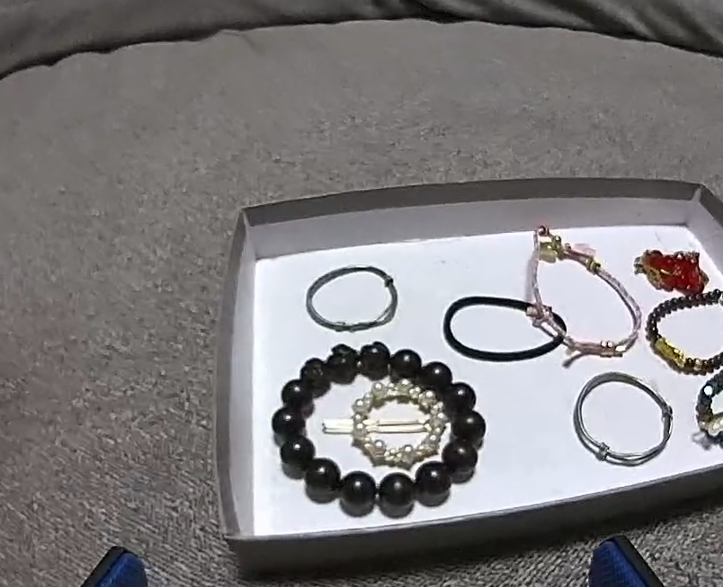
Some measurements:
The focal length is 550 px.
> If I'm looking through this camera, how far away is the bed cover at <11, 341>? Round it. Answer in a sentence.
The range from the camera to the bed cover at <11, 341> is 29 centimeters.
> What's the 3D distance the bed cover at <11, 341> to the pearl clip at <388, 423>? Round it. Answer in a sentence.
Taking depth into account, the bed cover at <11, 341> and the pearl clip at <388, 423> are 23 centimeters apart.
> From the camera, how far is the pearl clip at <388, 423>? Round it. Answer in a sentence.
From the lens, the pearl clip at <388, 423> is about 23 centimeters away.
> Measure how far the shallow grey tray at <550, 520> and the surface at <492, 80> are from each other. Round it. Answer in a sentence.
The 3D distance between the shallow grey tray at <550, 520> and the surface at <492, 80> comes to 45 centimeters.
> distance from the surface at <301, 253> to the surface at <4, 463>? Round it. Answer in a sentence.
As the crow flies, the surface at <301, 253> to the surface at <4, 463> is 20 centimeters.
> i need the depth for the shallow grey tray at <550, 520>
Round it. Answer in a sentence.
The shallow grey tray at <550, 520> has a depth from the camera of 17 centimeters.
